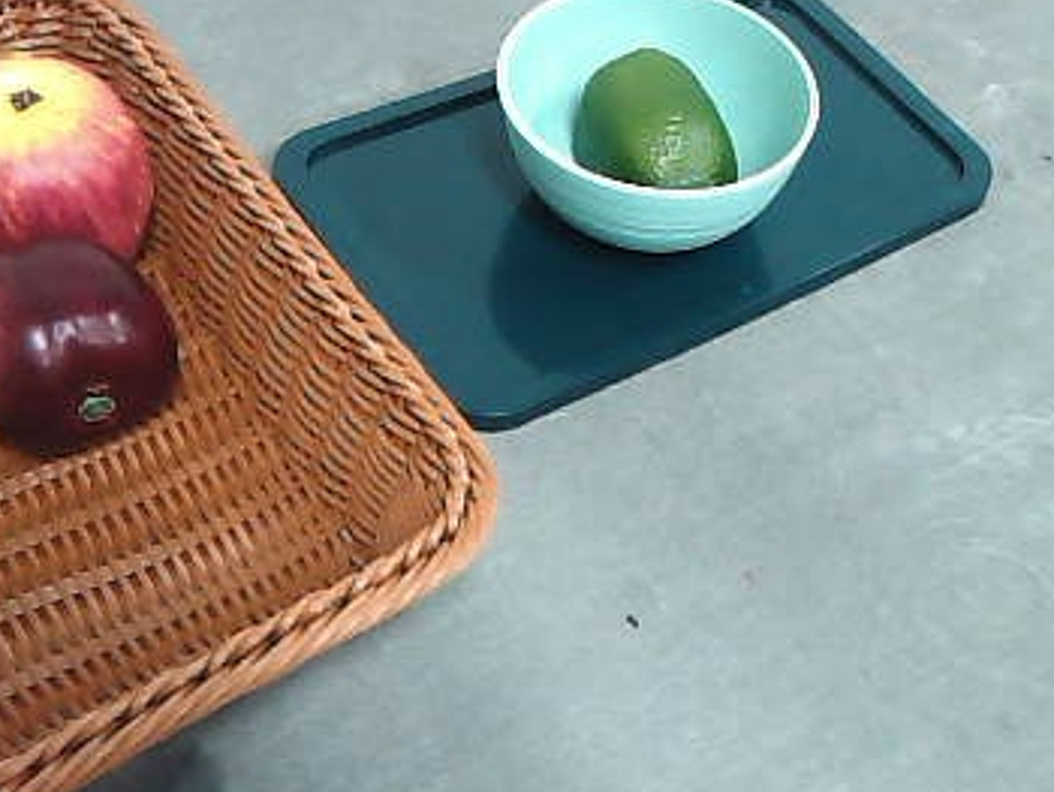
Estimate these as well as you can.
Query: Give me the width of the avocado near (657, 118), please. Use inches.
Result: Approximately 2.2 inches.
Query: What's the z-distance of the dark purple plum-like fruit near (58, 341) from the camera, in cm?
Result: Approximately 40.0 centimetres.
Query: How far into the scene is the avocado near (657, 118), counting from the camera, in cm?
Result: Approximately 50.0 centimetres.
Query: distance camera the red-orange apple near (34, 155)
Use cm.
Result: Approximately 42.2 centimetres.
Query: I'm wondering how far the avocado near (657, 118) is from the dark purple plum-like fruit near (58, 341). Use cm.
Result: Approximately 22.0 centimetres.
